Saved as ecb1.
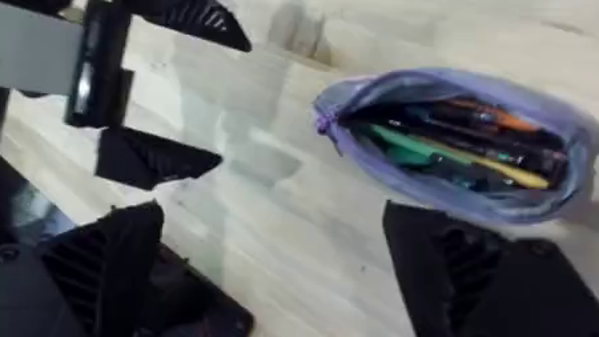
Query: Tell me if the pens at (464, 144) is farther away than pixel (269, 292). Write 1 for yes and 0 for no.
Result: 0
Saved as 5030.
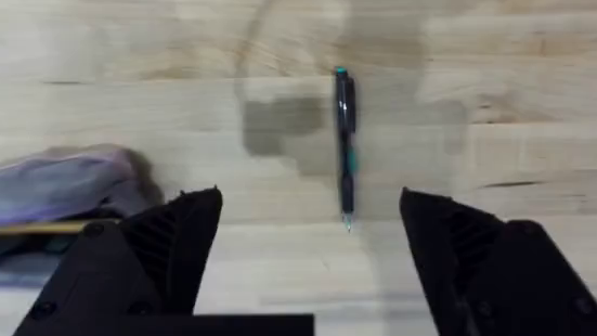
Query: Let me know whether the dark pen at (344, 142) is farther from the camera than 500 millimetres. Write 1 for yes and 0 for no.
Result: 0
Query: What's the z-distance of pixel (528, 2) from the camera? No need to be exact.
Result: 321 millimetres.
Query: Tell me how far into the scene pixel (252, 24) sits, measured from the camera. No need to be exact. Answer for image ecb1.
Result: 559 millimetres.
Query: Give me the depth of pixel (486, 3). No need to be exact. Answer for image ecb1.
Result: 424 millimetres.
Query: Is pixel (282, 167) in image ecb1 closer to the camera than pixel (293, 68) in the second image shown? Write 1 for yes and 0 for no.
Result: 0
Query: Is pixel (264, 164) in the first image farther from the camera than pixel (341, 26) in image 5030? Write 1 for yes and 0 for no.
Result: 1
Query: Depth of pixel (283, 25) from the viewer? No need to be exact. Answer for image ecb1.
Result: 535 millimetres.
